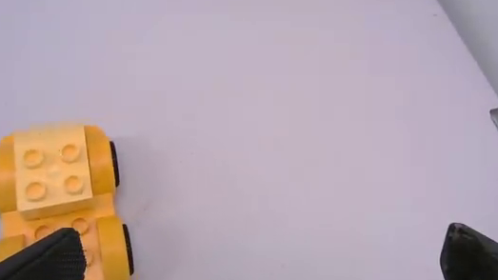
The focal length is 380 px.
Relative to the gripper, the car at (52, 171) is on the left.
The depth of the car at (52, 171) is 176 mm.
